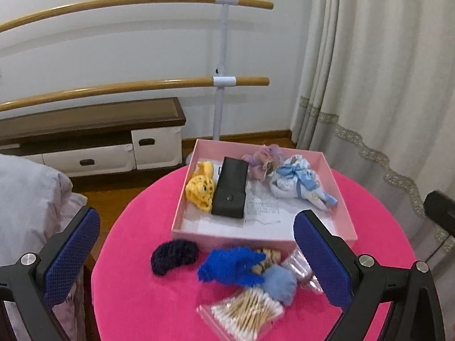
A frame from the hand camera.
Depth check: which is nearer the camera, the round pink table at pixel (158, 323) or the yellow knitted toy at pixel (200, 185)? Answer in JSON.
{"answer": "round pink table"}
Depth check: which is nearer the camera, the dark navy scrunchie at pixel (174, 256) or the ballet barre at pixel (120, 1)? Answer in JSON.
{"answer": "dark navy scrunchie"}
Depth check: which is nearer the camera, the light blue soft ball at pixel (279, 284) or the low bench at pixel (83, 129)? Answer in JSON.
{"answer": "light blue soft ball"}
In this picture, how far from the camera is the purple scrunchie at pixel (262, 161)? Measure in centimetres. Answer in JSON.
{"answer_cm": 47.5}
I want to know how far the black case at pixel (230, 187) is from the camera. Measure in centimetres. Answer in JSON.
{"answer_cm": 44.2}
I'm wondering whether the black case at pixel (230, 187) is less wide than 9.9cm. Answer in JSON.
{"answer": true}
